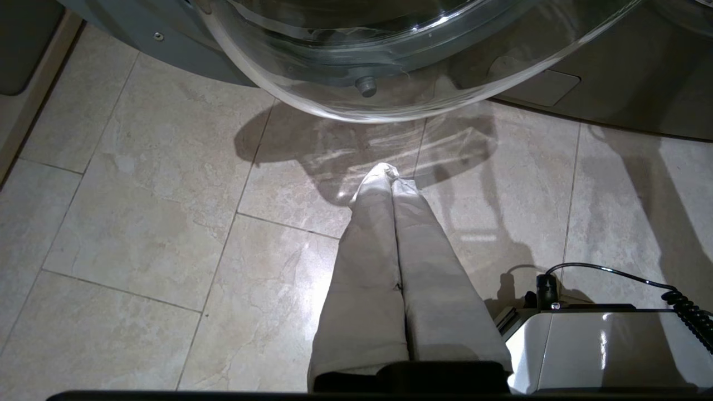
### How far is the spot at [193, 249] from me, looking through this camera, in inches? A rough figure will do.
30

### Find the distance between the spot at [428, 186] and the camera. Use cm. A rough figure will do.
79

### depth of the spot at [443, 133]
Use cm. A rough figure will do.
83

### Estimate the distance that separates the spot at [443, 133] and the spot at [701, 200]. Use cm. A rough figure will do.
57

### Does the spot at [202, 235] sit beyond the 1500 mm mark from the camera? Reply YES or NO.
NO

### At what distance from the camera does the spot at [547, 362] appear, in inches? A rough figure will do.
18

